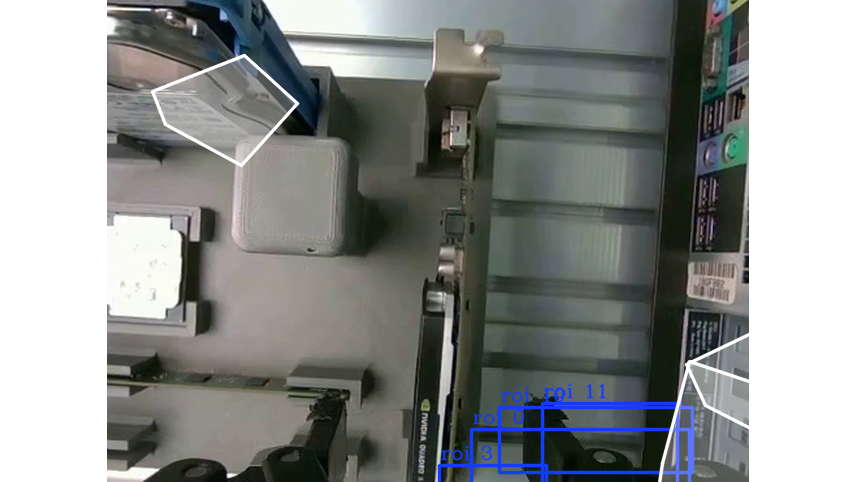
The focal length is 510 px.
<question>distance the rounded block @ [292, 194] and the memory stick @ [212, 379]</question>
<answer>16.4 cm.</answer>
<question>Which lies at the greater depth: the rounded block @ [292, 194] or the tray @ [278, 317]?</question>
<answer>The tray.</answer>
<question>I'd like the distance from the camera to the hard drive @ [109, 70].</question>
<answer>14.2 cm.</answer>
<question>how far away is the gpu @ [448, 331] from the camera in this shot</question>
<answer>18.6 cm.</answer>
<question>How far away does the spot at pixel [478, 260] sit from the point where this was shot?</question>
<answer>26.5 cm.</answer>
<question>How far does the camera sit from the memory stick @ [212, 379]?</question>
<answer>24.4 cm.</answer>
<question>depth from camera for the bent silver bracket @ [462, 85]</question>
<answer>15.4 cm.</answer>
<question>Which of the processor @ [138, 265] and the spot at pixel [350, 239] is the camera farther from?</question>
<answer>The processor @ [138, 265].</answer>
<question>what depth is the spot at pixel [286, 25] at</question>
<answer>27.0 cm.</answer>
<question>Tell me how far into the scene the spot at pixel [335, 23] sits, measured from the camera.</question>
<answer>27.0 cm.</answer>
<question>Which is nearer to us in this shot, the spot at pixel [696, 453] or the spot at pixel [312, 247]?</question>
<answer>The spot at pixel [312, 247].</answer>
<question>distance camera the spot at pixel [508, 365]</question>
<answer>26.9 cm.</answer>
